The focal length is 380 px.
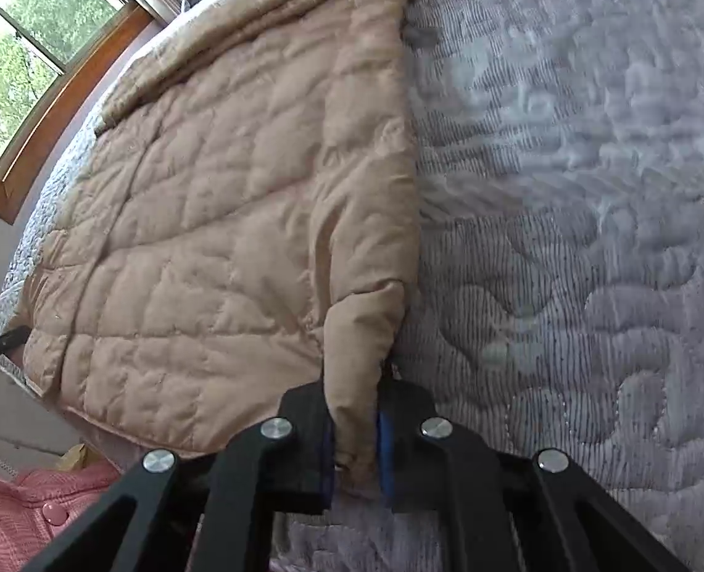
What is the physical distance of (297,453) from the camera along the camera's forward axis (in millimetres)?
75

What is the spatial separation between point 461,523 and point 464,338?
0.098 metres

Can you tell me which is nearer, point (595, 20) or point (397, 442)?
point (397, 442)

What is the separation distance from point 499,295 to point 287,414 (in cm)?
9.9

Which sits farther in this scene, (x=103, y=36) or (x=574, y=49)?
(x=103, y=36)

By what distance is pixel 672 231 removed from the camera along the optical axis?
4.45 inches

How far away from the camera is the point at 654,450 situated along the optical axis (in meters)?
0.092

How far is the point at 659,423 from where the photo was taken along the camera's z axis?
95 mm

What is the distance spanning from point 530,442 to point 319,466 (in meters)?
0.087

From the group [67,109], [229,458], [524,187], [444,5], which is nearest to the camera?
[229,458]

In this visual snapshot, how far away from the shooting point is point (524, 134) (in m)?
0.163

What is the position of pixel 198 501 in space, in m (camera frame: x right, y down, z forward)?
(-0.032, 0.046, 0.065)

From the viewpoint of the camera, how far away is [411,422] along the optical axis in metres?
0.082

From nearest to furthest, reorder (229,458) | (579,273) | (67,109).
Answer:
(229,458)
(579,273)
(67,109)

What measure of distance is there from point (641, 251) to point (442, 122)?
125 millimetres

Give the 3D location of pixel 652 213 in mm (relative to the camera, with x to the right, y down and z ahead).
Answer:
(127, -28, 120)

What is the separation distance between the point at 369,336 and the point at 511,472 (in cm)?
5.1

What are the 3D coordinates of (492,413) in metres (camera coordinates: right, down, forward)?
(0.052, 0.048, 0.129)

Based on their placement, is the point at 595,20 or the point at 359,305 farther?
the point at 595,20

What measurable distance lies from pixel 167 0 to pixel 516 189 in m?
2.338

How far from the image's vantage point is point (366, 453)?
0.306 ft

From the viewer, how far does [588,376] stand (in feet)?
0.379

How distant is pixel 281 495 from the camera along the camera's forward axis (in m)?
0.067
